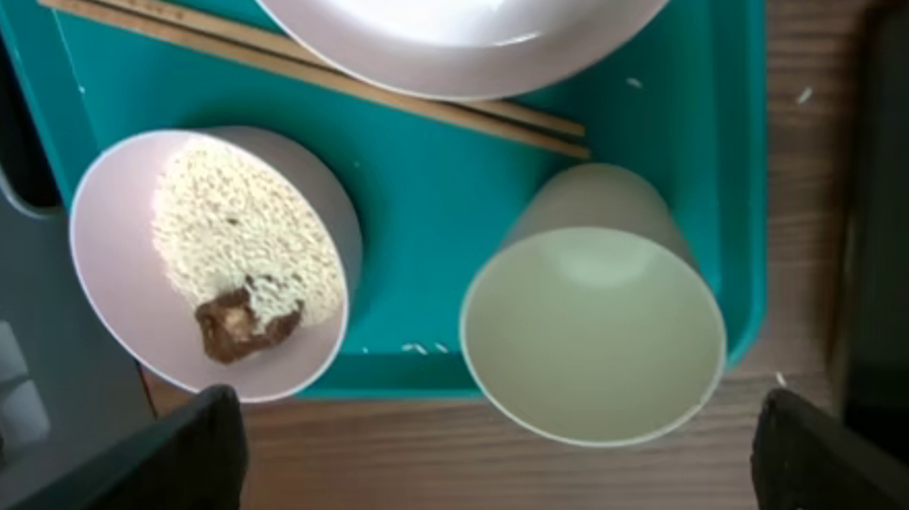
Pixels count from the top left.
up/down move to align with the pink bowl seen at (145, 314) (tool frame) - 0.105 meters down
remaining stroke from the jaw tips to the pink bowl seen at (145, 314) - 0.169 meters
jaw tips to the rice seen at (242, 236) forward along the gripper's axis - 0.181 meters
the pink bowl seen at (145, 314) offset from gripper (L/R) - 0.155 meters left
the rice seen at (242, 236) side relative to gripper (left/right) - left
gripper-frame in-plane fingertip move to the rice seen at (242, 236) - 0.111 meters left, then 0.072 meters down
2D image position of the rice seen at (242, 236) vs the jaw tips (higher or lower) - higher
